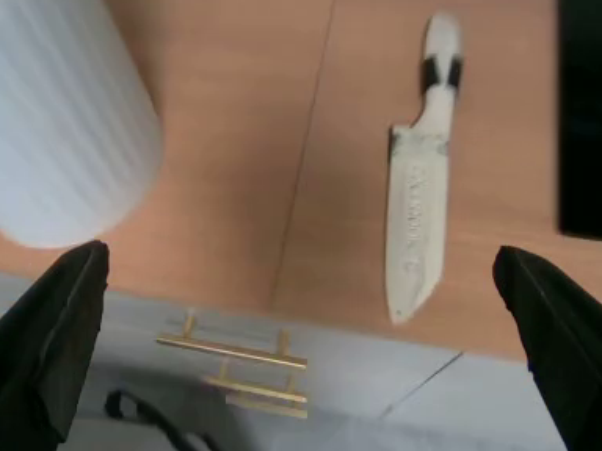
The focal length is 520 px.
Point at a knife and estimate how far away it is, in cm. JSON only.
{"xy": [417, 202], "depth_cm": 36.2}
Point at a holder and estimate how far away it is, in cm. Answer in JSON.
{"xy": [3, 124], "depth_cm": 26.2}
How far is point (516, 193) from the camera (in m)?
0.377
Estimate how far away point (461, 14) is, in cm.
44.9
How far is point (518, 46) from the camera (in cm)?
43.1
